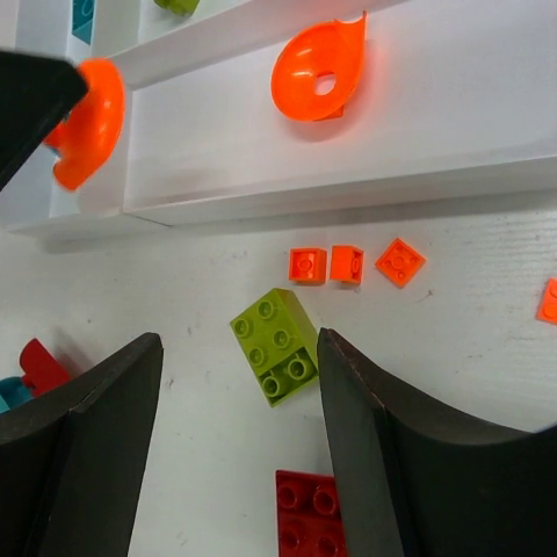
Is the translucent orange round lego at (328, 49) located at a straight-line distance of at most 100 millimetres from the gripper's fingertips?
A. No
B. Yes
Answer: A
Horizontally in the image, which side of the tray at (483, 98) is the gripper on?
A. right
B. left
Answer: B
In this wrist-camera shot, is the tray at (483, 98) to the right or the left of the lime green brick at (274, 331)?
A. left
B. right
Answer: B
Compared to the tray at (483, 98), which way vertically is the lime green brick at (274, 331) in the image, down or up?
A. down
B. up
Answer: A
